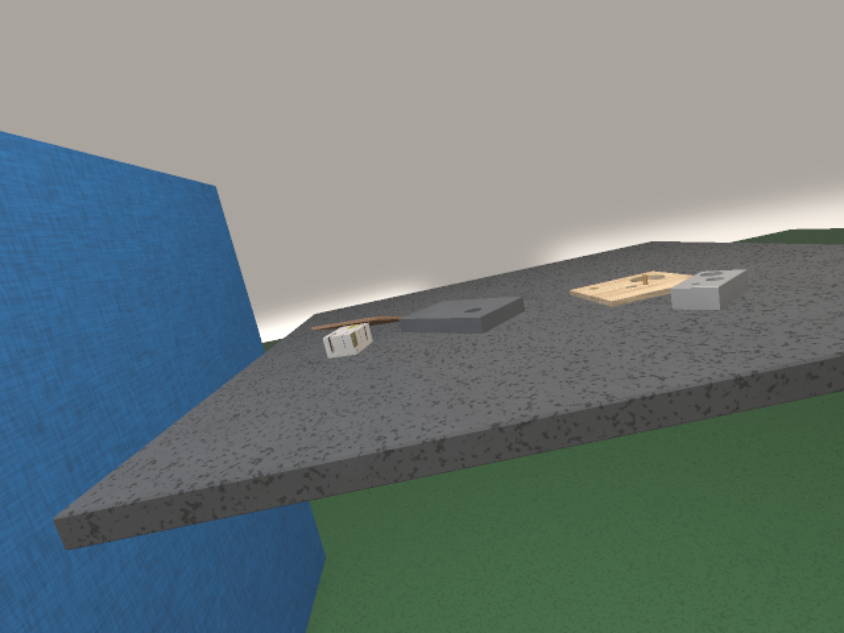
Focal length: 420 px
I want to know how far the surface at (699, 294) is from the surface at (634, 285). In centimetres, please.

15.1 centimeters

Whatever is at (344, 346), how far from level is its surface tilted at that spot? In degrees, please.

90°

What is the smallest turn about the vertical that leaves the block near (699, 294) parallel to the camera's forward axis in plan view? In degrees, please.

56°

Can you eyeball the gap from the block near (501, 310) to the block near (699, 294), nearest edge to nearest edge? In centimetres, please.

19.9 centimeters

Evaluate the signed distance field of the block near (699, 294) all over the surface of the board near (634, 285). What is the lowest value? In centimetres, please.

2.5 centimeters

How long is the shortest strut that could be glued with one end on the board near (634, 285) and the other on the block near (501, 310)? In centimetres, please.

8.8 centimeters

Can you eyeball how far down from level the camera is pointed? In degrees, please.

11°

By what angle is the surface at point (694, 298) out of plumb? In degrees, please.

0°

